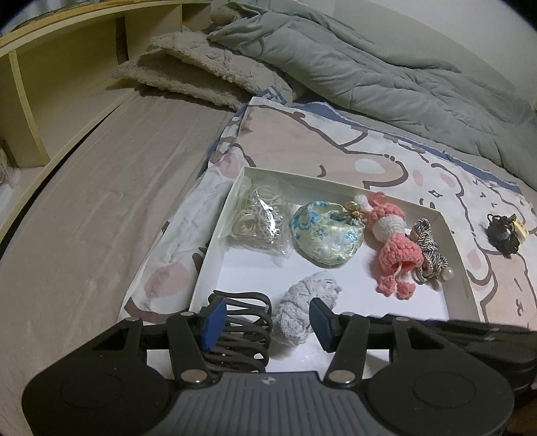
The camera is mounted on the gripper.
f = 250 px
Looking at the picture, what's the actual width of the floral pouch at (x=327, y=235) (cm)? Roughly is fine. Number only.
9
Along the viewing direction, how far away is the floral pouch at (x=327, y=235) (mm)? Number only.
285
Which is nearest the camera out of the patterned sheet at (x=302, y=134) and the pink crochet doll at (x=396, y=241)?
pink crochet doll
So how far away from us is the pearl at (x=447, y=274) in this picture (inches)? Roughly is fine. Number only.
11
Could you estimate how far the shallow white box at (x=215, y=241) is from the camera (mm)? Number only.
242
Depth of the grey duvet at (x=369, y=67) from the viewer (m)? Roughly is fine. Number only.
0.60
